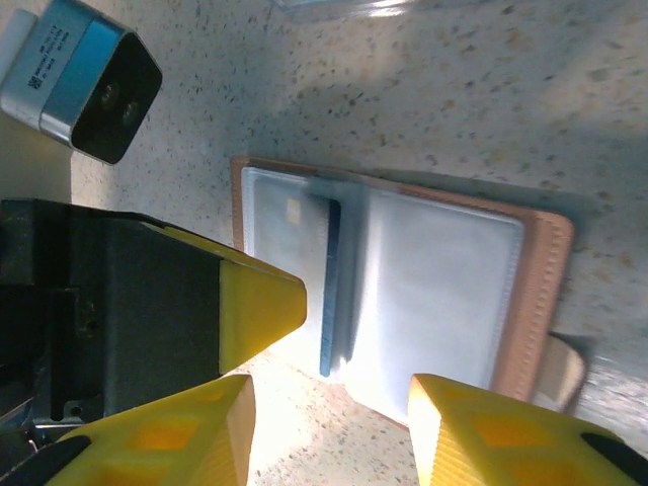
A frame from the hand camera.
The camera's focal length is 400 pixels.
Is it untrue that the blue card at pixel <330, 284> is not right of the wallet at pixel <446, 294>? No
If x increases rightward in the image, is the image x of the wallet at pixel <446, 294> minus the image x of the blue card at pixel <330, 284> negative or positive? Positive
